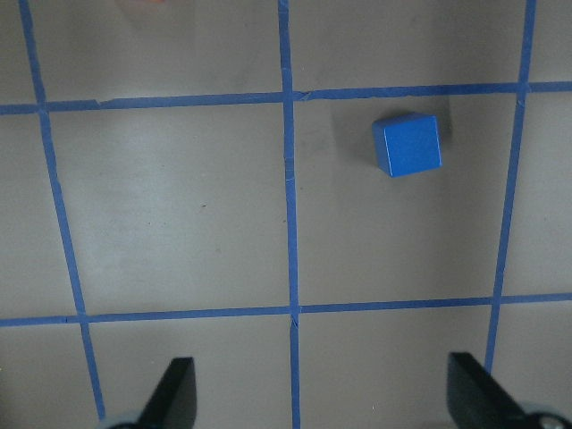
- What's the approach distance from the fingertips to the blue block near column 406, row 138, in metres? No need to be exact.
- 0.23 metres
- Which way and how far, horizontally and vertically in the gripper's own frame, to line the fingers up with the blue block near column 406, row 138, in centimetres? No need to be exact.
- 10 centimetres to the right; 10 centimetres up
